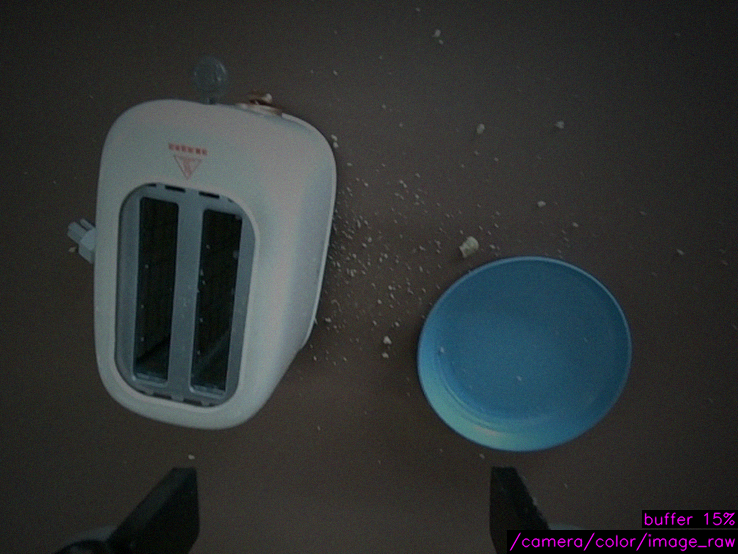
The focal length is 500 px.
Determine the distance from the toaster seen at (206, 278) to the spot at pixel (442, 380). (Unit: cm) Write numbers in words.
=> Twenty-six centimetres
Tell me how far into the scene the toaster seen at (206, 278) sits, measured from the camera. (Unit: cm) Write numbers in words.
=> Thirty-three centimetres
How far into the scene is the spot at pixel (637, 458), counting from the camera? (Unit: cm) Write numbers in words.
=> Fifty centimetres
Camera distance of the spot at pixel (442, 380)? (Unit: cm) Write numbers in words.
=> Forty-nine centimetres
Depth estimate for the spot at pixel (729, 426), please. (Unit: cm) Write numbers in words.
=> Forty-eight centimetres
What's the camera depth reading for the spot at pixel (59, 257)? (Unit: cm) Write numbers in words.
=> Forty-nine centimetres
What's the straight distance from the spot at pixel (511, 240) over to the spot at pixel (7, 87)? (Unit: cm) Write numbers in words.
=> Forty-eight centimetres
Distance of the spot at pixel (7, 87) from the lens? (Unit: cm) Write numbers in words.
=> Forty-six centimetres
